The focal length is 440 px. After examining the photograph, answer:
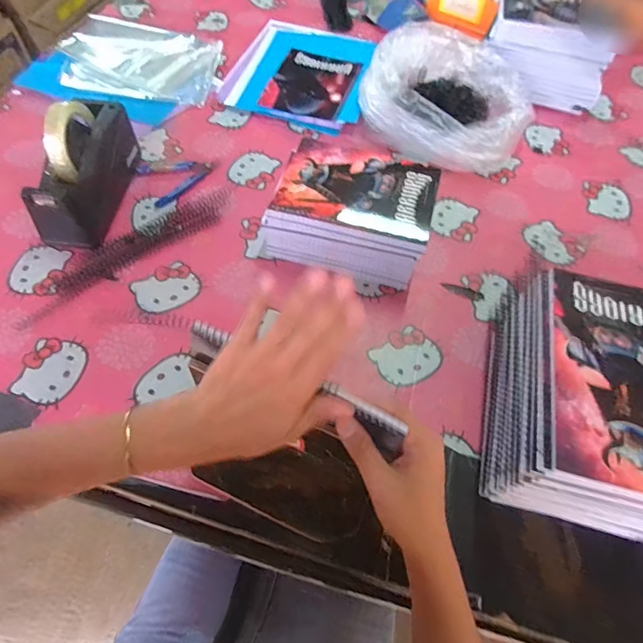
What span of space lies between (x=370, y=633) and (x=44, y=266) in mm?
628

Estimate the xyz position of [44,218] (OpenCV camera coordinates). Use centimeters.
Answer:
(-35.6, -13.2, 56.4)

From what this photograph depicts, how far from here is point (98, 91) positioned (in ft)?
2.50

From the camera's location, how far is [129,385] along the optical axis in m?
0.51

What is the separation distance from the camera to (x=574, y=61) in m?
0.75

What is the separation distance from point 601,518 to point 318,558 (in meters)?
0.27

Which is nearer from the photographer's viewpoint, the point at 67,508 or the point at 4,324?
the point at 4,324

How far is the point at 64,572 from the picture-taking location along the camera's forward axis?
47.09 inches

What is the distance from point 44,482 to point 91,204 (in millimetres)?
421

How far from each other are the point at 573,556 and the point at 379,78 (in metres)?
0.70

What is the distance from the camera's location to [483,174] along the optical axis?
28.20 inches

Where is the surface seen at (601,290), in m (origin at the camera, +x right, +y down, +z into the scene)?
(0.266, -0.030, 0.416)

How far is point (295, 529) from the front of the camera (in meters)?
0.45

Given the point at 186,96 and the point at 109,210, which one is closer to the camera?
the point at 109,210

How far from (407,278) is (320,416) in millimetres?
306

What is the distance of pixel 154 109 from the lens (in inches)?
30.05

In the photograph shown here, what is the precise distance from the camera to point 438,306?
0.58 metres

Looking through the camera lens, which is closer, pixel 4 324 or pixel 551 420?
pixel 551 420

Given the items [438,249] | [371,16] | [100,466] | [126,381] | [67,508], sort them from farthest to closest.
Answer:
[67,508], [371,16], [438,249], [126,381], [100,466]

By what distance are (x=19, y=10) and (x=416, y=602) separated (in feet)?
8.54

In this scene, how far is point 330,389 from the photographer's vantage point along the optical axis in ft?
1.14

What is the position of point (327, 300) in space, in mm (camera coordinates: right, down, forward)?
(5, -15, 322)

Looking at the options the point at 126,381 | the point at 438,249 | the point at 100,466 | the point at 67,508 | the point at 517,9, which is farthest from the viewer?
the point at 67,508
